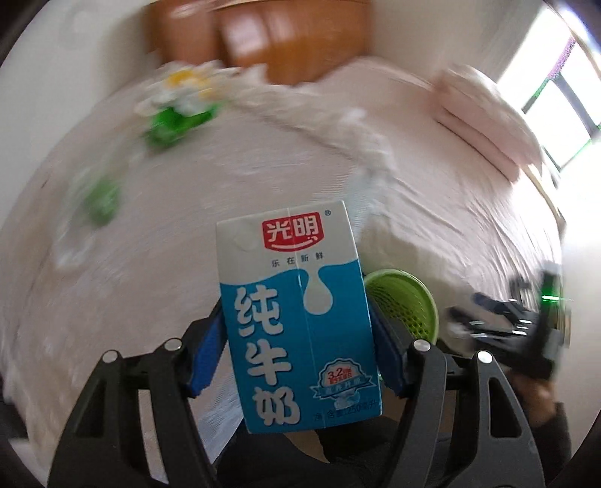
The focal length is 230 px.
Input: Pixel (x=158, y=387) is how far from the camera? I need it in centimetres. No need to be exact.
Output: 5 centimetres
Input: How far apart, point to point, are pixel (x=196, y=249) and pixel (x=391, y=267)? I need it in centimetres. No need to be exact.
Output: 53 centimetres
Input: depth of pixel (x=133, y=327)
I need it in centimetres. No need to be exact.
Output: 17 centimetres
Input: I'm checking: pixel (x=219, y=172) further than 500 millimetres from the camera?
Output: no
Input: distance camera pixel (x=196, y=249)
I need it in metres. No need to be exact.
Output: 0.21 metres
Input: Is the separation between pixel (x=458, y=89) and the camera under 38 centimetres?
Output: no
